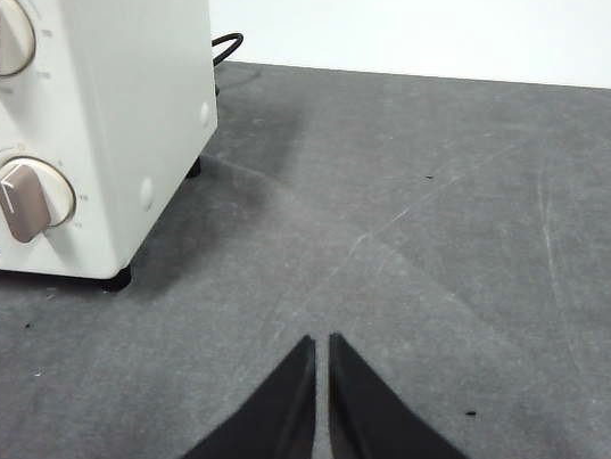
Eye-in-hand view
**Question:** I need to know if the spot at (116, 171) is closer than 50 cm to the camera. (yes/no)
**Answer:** yes

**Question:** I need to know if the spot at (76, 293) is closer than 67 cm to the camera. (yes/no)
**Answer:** yes

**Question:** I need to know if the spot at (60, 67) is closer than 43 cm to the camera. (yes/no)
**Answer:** yes

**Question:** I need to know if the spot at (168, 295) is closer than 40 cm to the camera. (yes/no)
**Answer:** yes

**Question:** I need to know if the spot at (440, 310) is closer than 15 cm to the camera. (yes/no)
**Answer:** no

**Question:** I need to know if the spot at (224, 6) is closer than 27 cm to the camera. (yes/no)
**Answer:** no

